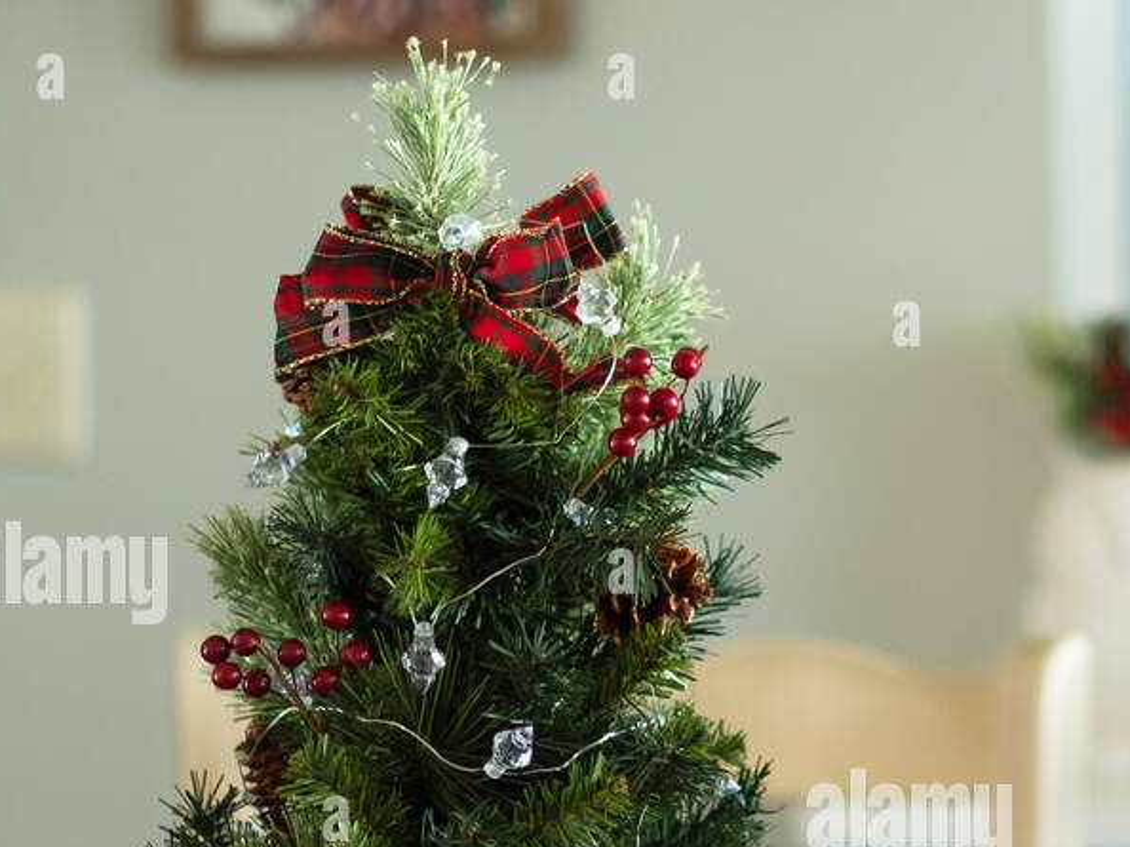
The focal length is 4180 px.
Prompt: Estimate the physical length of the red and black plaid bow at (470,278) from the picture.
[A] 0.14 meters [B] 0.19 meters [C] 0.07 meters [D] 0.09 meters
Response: [A]

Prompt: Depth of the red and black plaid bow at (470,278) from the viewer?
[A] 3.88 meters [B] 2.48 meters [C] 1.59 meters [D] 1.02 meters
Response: [C]

